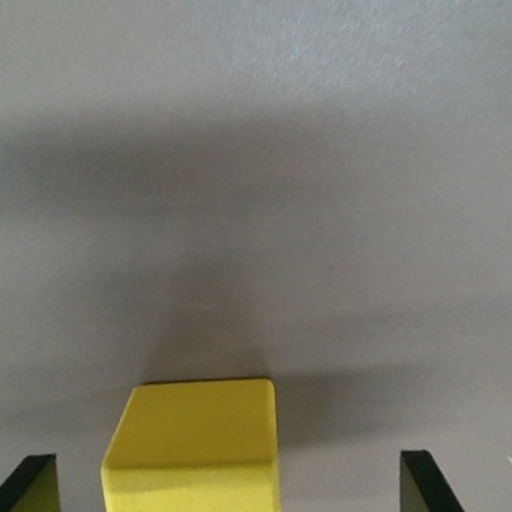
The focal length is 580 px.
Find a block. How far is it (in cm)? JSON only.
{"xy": [194, 509], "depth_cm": 16.6}
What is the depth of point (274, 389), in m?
0.204
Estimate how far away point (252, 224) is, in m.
0.192
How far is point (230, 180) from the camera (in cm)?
18.8
